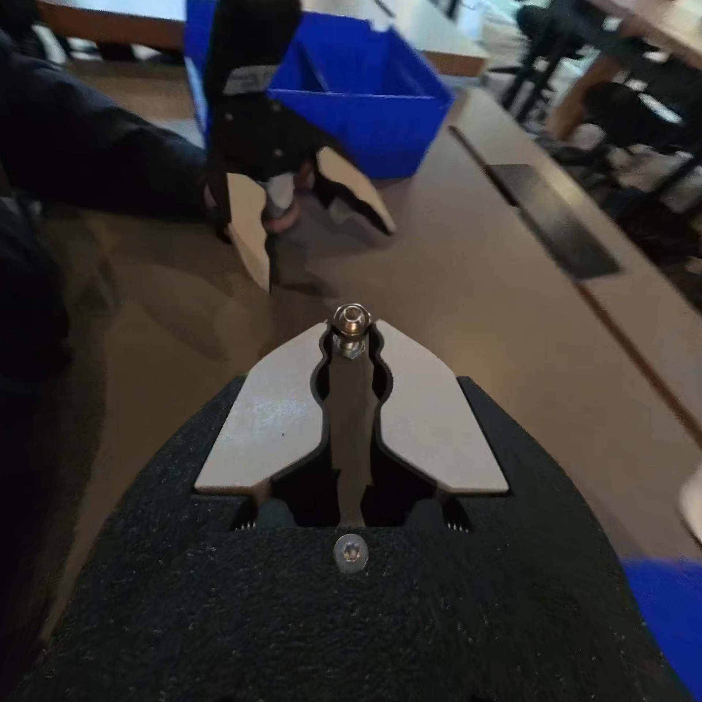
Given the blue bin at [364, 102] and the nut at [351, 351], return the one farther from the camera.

The blue bin.

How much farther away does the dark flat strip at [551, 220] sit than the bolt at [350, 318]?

13 inches.

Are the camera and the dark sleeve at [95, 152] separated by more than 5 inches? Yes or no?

Yes.

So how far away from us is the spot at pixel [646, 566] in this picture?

7 inches.

